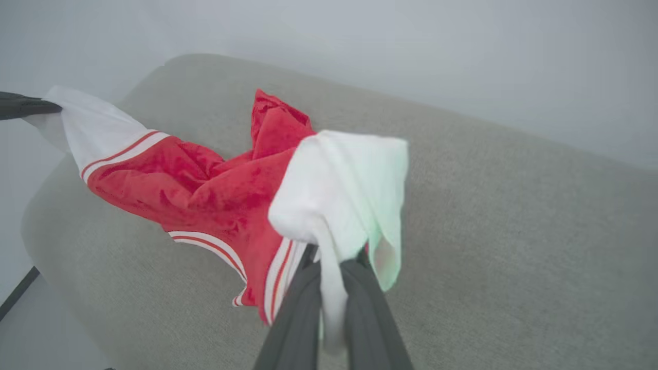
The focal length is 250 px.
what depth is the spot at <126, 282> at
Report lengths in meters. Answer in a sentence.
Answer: From the viewpoint of this photo, the spot at <126, 282> is 0.326 m away.
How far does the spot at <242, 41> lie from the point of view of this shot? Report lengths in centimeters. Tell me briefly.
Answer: The spot at <242, 41> is at a depth of 64.3 cm.
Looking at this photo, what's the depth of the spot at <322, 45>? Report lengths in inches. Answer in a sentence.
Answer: From the lens, the spot at <322, 45> is about 21.1 in away.
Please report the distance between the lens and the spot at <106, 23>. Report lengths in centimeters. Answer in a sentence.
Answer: The camera is separated from the spot at <106, 23> by 76.7 cm.
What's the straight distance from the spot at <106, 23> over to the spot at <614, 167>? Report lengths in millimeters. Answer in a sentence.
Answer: The segment joining the spot at <106, 23> and the spot at <614, 167> has a length of 1240 mm.
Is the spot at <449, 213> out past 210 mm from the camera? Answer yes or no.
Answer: Yes.
